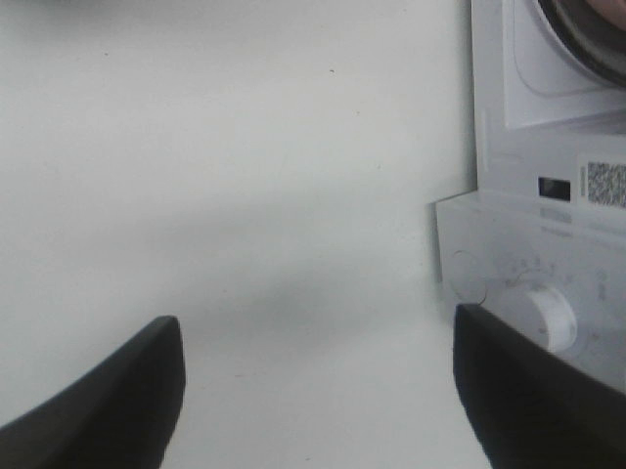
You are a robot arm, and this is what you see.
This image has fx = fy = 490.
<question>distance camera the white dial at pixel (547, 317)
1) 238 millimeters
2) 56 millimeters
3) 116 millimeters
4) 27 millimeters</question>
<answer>1)</answer>
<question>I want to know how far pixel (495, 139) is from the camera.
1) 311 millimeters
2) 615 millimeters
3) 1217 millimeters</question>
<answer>1)</answer>
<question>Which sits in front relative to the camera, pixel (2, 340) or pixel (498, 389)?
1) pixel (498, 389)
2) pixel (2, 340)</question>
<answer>1)</answer>
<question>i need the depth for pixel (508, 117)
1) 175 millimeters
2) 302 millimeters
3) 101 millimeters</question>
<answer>2)</answer>
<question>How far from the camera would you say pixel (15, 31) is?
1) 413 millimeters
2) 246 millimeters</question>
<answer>2)</answer>
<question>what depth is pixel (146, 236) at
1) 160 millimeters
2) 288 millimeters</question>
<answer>2)</answer>
